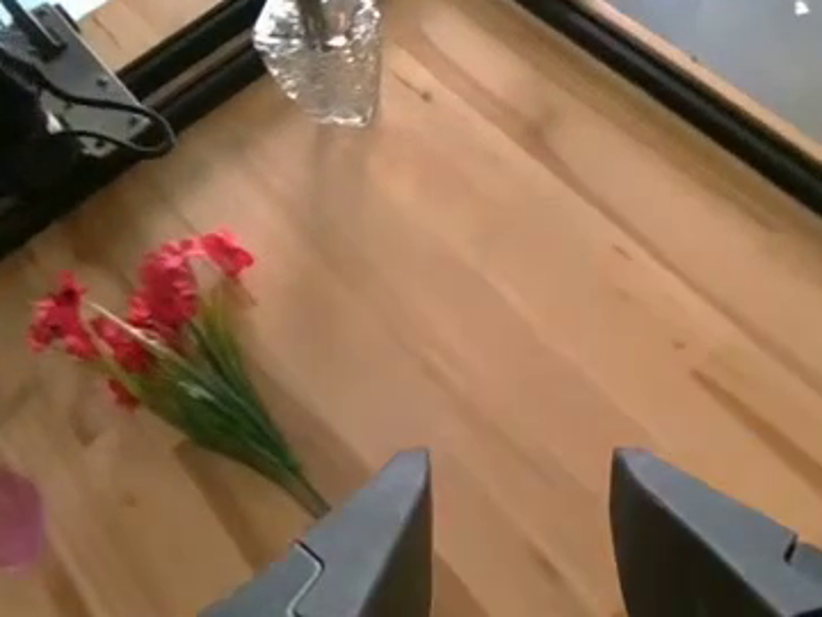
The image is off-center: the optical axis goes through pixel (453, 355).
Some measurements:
With x right, y down, z forward as the camera axes, give the position of the red sprig relative to the gripper's fingertips in inches.
[-8.5, -1.6, 14.3]
